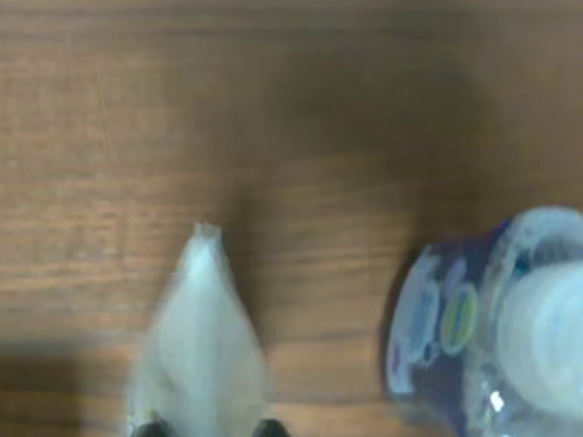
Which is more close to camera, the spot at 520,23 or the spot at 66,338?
spot at 66,338
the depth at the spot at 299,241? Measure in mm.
288
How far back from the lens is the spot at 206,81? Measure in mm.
295
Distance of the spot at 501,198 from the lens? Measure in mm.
305
